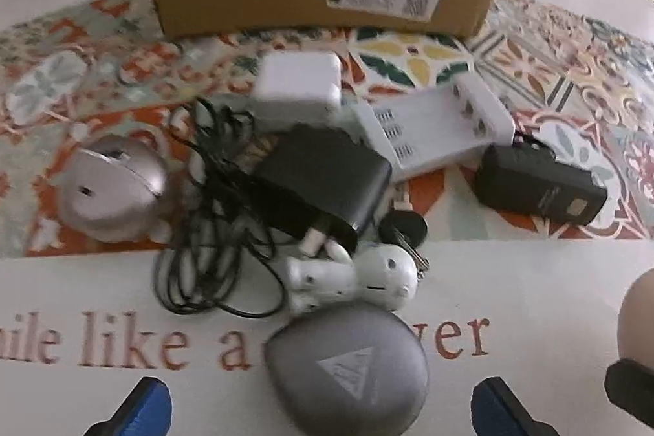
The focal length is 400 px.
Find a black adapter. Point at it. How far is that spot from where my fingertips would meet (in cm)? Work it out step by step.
Where the fingertips would meet: pixel (320, 376), depth ≈ 13.1 cm
Black adapter: pixel (323, 182), depth ≈ 15.8 cm
Forward = object depth − fingertip depth = 15.8 − 13.1 = 2.7 cm
Right of the fingertips ≈ 0.1 cm
Down from the fingertips ≈ -7.2 cm
Total distance = √(forward² + right² + down²) = √(2.7² + 0.1² + (-7.2)²) = 7.7 cm
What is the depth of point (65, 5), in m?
0.285
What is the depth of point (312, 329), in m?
0.137
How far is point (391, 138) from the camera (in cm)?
18.9
